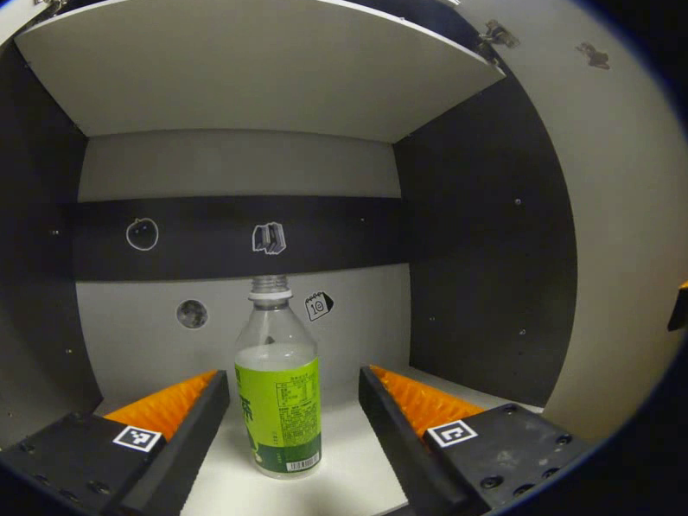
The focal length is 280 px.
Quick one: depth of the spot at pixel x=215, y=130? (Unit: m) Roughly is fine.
Depth: 0.31 m.
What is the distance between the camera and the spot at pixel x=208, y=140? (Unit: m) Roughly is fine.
Around 0.31 m.
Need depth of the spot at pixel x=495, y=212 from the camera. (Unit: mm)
Roughly 294 mm.
